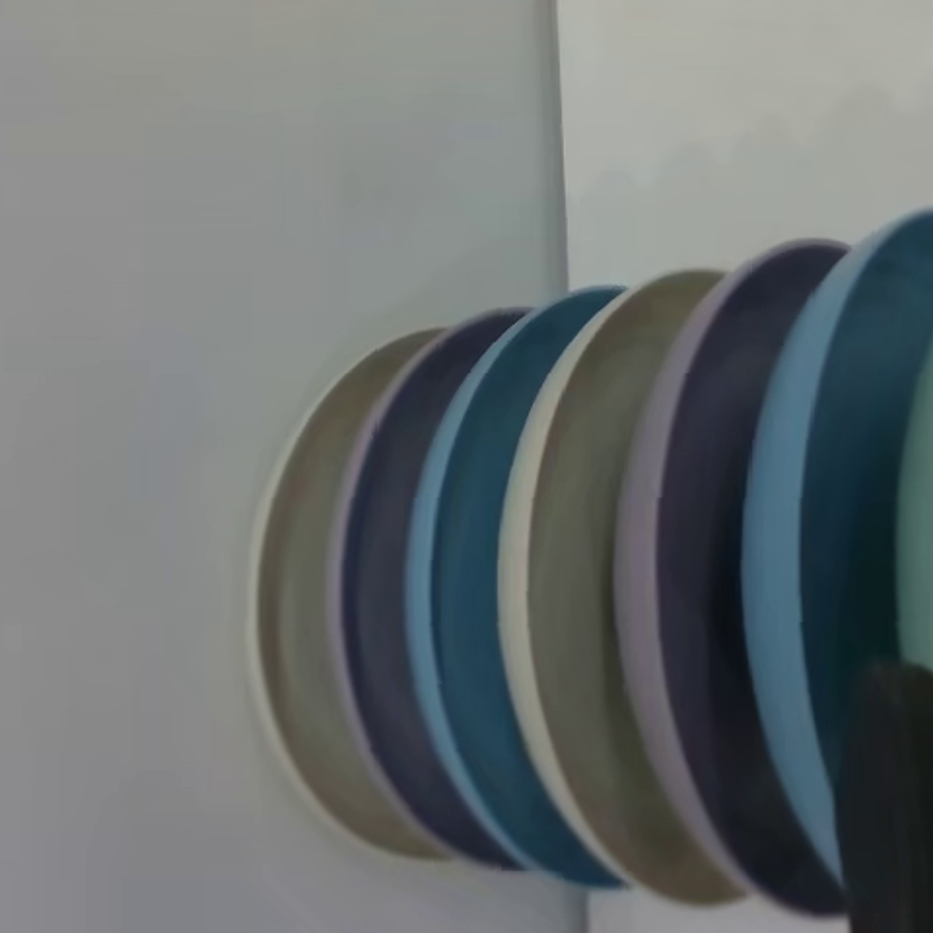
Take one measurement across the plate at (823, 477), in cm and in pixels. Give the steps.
Real span ~ 13.5 cm
Edges: (778, 773), (893, 227)
Span in pixels = sqrt((893 - 778)**2 + (773 - 227)**2) = 558 px
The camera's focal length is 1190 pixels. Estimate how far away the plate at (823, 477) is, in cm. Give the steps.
Depth = focal length * real span / span in pixels = 1190 * 13.5 / 558 = 28.8 cm
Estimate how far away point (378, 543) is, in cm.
35.0
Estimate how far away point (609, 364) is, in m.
0.339
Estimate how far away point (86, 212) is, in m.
0.351
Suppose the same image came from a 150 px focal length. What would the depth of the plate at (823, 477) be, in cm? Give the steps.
Depth = focal length * real span / span in pixels = 150 * 13.5 / 558 = 3.6 cm
